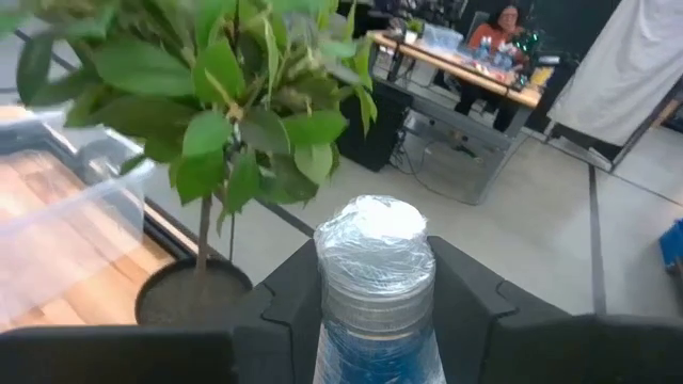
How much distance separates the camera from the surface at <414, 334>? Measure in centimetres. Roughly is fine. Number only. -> 8
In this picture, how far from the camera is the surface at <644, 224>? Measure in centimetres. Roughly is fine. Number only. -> 302
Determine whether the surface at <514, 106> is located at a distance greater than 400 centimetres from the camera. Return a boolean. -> false
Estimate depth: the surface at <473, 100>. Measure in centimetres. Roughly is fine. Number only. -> 263
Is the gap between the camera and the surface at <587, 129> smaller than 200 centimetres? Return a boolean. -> false
